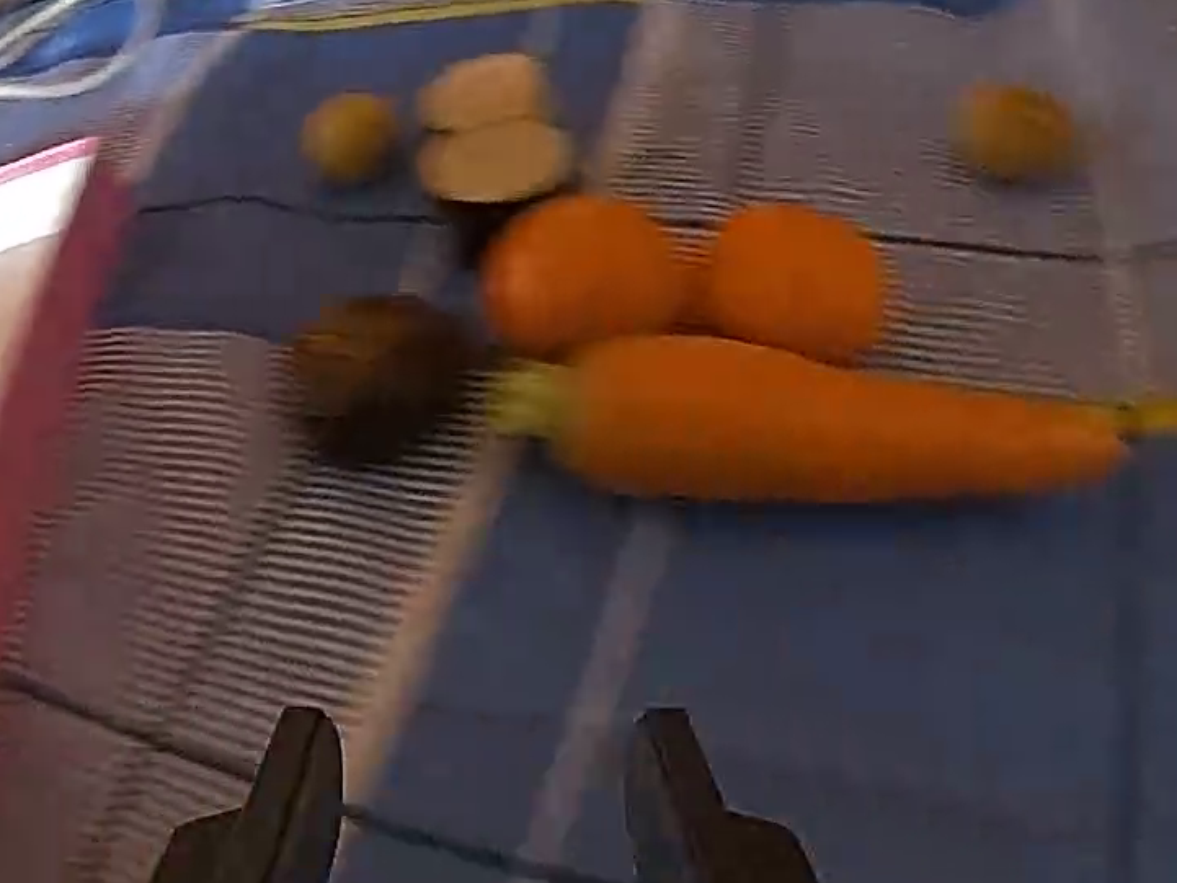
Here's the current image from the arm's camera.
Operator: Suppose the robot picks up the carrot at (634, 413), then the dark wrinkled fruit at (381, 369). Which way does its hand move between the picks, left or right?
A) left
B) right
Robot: A) left
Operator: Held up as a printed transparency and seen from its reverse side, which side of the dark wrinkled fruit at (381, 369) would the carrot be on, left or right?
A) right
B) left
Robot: B) left
